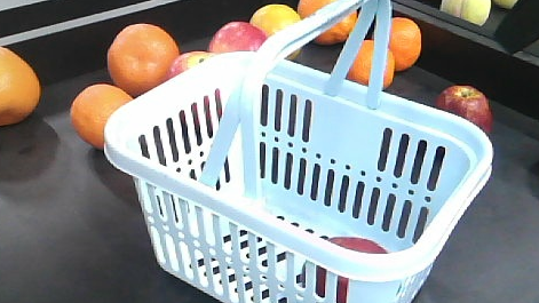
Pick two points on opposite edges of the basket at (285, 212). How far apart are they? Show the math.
True span ≈ 28.0 cm
Edges: (172, 274), (459, 118)
Span in pixels = √((459 − 172)² + (274 − 118)²) = 327 px
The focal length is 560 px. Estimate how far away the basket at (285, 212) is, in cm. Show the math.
Depth = focal length × true span / span in pixels = 560 × 28.0 / 327 = 48.0 cm
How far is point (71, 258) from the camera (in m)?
0.54
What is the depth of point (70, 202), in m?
0.60
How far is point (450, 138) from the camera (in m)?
0.46
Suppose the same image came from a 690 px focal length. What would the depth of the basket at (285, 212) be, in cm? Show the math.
Depth = focal length × true span / span in pixels = 690 × 28.0 / 327 = 59.1 cm
